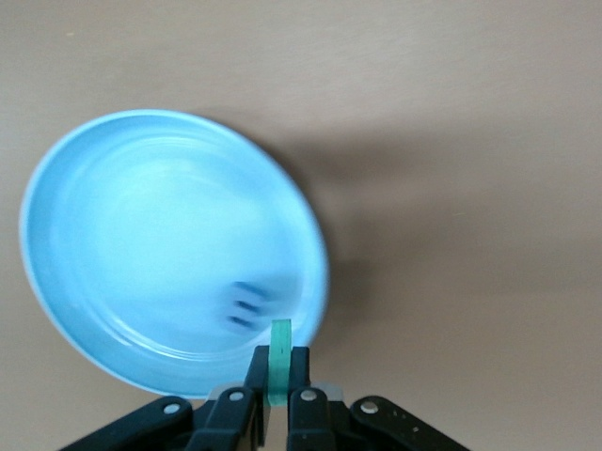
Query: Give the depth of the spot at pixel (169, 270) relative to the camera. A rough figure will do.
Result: 25 cm
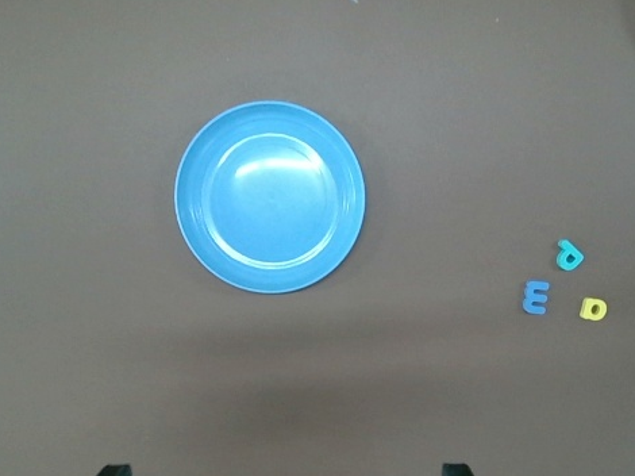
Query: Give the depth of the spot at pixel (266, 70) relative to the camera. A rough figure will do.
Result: 56 cm
